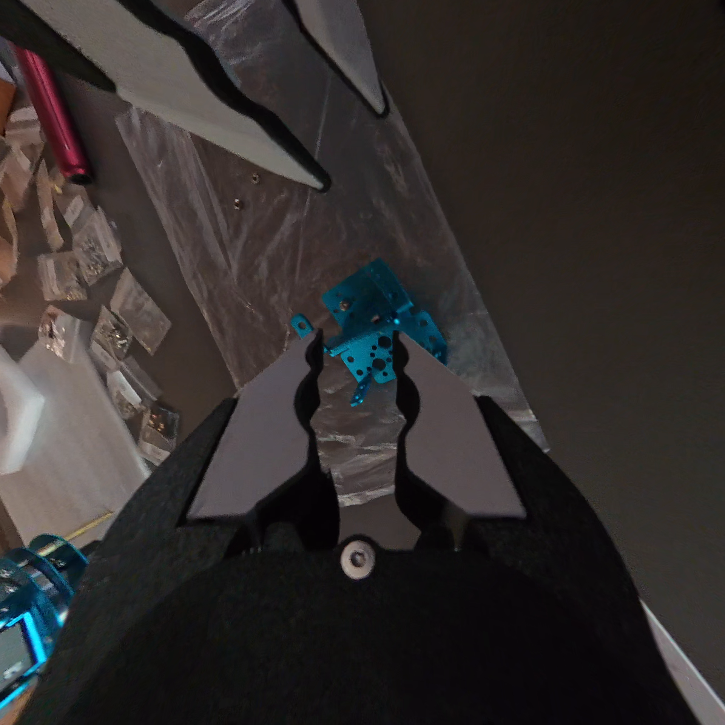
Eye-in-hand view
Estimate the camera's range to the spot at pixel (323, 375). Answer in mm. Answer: Roughly 198 millimetres
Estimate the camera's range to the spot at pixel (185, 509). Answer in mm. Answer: Roughly 63 millimetres
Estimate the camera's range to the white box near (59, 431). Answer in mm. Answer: Roughly 306 millimetres
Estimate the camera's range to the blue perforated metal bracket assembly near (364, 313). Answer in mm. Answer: Roughly 161 millimetres
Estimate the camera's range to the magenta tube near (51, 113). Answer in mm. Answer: Roughly 216 millimetres
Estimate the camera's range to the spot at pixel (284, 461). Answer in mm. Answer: Roughly 73 millimetres
